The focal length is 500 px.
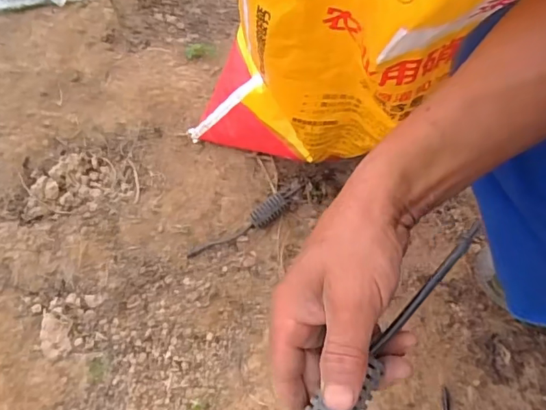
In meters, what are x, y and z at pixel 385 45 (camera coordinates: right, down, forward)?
(0.088, -0.125, 0.391)

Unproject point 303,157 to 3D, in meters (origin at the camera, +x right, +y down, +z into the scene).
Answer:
(0.042, -0.067, 0.699)

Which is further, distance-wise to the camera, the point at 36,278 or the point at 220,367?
the point at 36,278

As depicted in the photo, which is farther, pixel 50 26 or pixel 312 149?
pixel 50 26

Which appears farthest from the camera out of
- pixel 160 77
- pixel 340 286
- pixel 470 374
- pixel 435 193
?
pixel 160 77

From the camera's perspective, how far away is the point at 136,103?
0.85 m

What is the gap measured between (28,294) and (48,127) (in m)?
0.29

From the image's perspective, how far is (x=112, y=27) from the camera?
91.9 centimetres

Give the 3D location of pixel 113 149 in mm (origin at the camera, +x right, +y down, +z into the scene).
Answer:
(-268, -94, 836)

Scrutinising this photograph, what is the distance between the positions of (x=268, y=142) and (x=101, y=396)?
0.42 m

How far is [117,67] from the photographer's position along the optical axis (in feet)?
2.92

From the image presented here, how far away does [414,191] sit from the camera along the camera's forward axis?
291 millimetres

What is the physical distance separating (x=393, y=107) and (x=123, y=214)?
46.9 centimetres

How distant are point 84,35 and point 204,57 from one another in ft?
0.74

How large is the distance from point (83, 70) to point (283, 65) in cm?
50.6

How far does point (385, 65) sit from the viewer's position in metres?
0.42

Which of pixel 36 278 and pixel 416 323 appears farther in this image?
pixel 36 278

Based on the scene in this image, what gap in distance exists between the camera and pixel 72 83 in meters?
0.88

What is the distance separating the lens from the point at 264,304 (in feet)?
2.27

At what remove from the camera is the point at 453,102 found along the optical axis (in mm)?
295

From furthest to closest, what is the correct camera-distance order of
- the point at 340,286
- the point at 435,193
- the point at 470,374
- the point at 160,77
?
the point at 160,77 > the point at 470,374 > the point at 435,193 > the point at 340,286

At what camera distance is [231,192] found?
30.35 inches

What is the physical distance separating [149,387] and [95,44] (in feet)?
1.99
